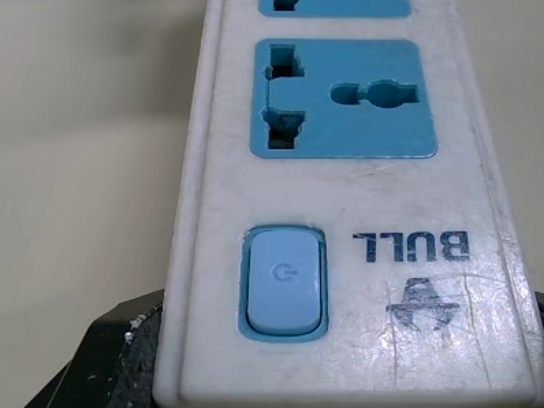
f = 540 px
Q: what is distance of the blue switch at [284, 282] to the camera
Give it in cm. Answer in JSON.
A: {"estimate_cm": 7.9}
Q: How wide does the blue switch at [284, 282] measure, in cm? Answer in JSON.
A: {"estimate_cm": 1.2}
